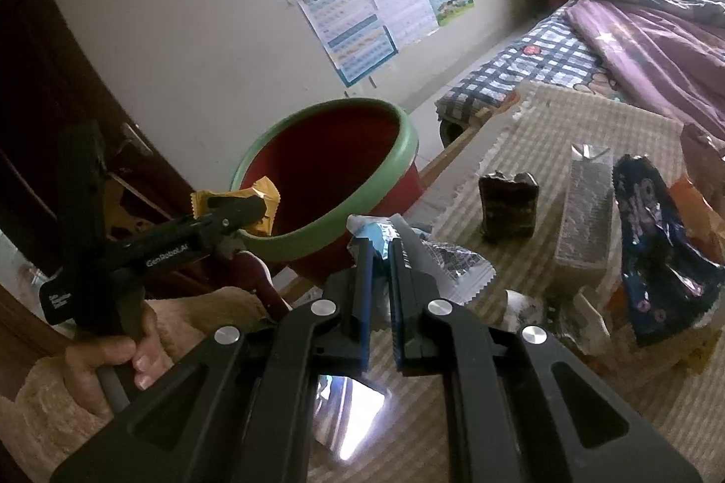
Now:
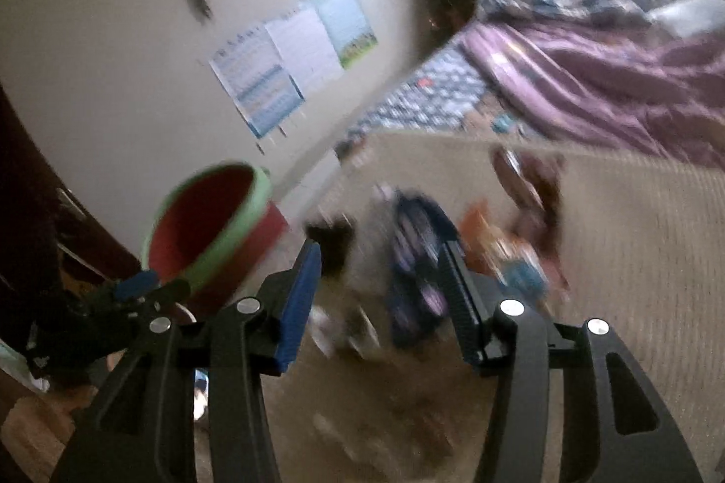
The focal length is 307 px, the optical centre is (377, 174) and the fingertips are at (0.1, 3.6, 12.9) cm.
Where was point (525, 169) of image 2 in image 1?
[714, 153]
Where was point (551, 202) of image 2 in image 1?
out of view
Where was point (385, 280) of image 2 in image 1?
[611, 259]
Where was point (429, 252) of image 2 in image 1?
[662, 231]
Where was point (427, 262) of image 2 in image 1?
[665, 243]
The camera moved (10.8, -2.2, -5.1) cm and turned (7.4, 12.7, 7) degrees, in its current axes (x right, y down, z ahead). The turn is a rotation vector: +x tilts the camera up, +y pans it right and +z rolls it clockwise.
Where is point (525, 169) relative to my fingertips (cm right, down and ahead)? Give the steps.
In image 1: (714, 153)
Lens distortion: too large to triangulate
Depth by eye ≈ 23.4 cm
Right of the camera ≈ 12.3 cm
Down from the camera ≈ -0.4 cm
Offset = (right, down, depth) - fingertips = (12.3, -0.4, 23.4) - (0.1, 3.6, 12.9) = (12.2, -4.0, 10.5) cm
Between the fingers? no
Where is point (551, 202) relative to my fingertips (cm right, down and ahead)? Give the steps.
In image 1: out of view, so can't triangulate
Depth by eye ≈ 21.5 cm
Right of the camera ≈ 13.9 cm
Down from the camera ≈ 2.3 cm
Offset = (right, down, depth) - fingertips = (13.9, 2.3, 21.5) - (0.1, 3.6, 12.9) = (13.8, -1.3, 8.6) cm
Between the fingers? no
